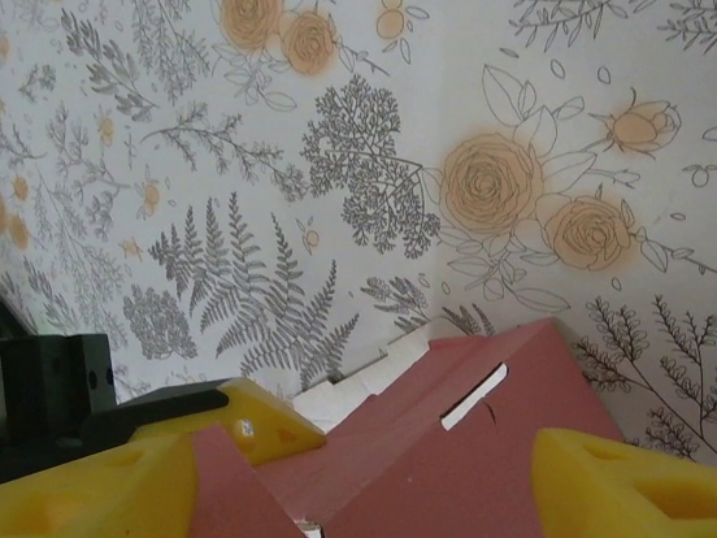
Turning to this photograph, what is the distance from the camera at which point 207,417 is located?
0.486ft

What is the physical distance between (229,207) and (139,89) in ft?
0.32

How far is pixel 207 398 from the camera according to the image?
0.487 feet

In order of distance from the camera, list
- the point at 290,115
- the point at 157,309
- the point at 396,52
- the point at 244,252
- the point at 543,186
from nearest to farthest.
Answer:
the point at 543,186 → the point at 396,52 → the point at 290,115 → the point at 244,252 → the point at 157,309

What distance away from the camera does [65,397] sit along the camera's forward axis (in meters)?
0.16

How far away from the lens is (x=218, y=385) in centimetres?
15.4

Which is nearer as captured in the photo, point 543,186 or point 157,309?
point 543,186

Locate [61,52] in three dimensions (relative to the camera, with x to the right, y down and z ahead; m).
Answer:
(-0.200, -0.146, 0.336)

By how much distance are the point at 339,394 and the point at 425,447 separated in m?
0.14

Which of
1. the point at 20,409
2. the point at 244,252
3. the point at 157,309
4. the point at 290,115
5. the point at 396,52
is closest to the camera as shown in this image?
the point at 20,409

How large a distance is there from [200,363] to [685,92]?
28.0cm

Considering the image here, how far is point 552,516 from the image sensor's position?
0.284ft

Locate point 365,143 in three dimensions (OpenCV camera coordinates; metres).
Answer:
(0.003, -0.055, 0.224)

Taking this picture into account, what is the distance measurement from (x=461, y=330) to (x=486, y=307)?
0.02 metres

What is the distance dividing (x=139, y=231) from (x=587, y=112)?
0.884 feet

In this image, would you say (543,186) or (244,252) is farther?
(244,252)

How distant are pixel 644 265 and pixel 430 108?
99 millimetres

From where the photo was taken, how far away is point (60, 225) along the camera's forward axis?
0.38 m

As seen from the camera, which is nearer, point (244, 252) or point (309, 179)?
point (309, 179)

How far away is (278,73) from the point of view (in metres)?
0.24

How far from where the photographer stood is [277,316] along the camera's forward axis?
27.3 cm

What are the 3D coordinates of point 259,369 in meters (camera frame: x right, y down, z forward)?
(-0.056, 0.057, 0.288)

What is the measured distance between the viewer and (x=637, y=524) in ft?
0.20
